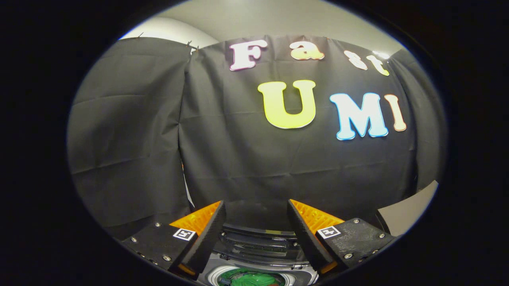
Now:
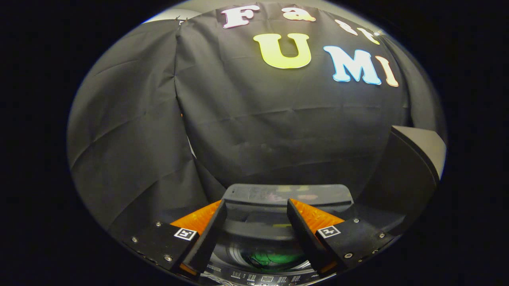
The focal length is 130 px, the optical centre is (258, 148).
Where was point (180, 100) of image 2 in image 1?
[182, 152]
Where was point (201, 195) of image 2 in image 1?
hidden
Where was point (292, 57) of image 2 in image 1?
[295, 113]
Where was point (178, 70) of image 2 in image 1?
[183, 117]
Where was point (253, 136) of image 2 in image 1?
[248, 196]
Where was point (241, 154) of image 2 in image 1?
[235, 210]
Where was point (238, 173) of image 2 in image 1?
[231, 225]
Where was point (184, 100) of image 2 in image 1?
[186, 152]
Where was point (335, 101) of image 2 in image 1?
[336, 162]
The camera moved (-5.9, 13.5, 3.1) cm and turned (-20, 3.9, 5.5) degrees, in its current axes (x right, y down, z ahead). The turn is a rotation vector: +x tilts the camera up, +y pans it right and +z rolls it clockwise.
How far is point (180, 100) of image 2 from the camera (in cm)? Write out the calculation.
Same point in image 1: (182, 152)
Lens distortion: too large to triangulate
Depth ≈ 53.5 cm
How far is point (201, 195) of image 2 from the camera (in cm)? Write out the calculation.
Same point in image 1: hidden, so can't triangulate
Depth ≈ 64.9 cm
